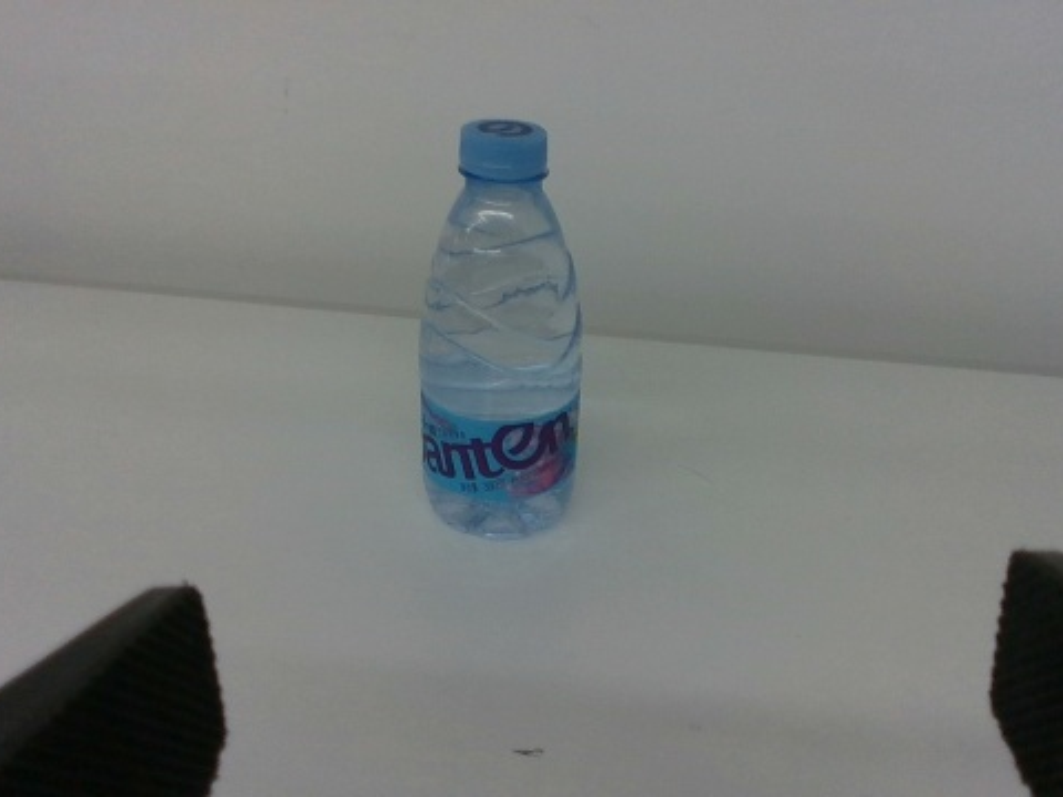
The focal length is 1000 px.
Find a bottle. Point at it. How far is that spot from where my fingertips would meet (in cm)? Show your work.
Where the fingertips would meet: at (617, 673), depth ≈ 11.9 cm
Bottle: at (499, 330), depth ≈ 35.7 cm
Ahead = object depth - fingertip depth = 35.7 - 11.9 = 23.8 cm
Right of the fingertips ≈ -2.7 cm
Down from the fingertips ≈ -5.8 cm
Distance = sqrt(ahead^2 + right^2 + down^2) = sqrt(23.8^2 + (-2.7)^2 + (-5.8)^2) = 24.6 cm
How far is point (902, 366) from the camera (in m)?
0.585
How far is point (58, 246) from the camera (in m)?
0.639
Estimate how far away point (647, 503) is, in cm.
44.3
